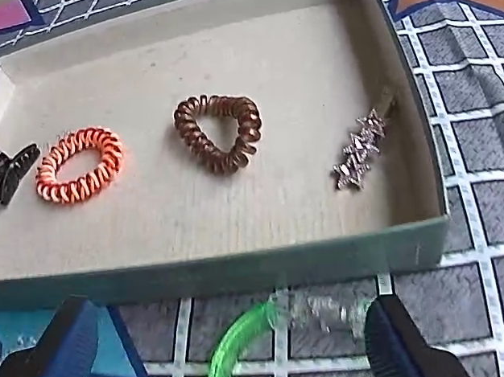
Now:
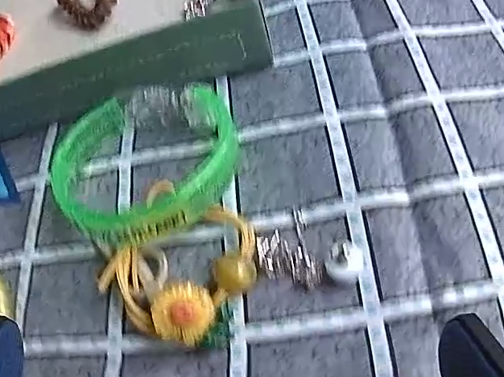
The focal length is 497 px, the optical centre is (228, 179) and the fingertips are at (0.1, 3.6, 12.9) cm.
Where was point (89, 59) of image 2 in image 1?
[245, 257]
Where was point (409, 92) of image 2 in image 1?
out of view
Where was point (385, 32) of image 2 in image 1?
out of view
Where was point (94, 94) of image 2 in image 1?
[243, 283]
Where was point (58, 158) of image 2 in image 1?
[214, 372]
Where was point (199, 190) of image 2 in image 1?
out of view
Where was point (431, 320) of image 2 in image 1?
out of view
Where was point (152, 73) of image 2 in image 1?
[314, 272]
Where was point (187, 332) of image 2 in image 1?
out of view
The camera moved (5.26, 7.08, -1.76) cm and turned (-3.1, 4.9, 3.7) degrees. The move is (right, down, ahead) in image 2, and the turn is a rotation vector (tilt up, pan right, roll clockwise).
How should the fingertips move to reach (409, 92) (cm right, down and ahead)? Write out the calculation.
Same point in image 1: out of view, so can't triangulate
Depth ≈ 18.5 cm
Right of the camera ≈ 7.1 cm
Down from the camera ≈ -3.5 cm
From the fingertips = (right, down, depth) − fingertips = (7.1, -3.5, 18.5) − (0.1, 3.6, 12.9) = (7.0, -7.1, 5.6) cm
Would closing now pinch that exact spot? no
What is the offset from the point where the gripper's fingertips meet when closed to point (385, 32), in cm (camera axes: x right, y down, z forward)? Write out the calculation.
Same point in image 1: out of view, so can't triangulate
Depth ≈ 20.7 cm
Right of the camera ≈ 7.0 cm
Down from the camera ≈ -6.6 cm
From the fingertips = (right, down, depth) − fingertips = (7.0, -6.6, 20.7) − (0.1, 3.6, 12.9) = (6.9, -10.2, 7.8) cm
Would closing now pinch that exact spot? no
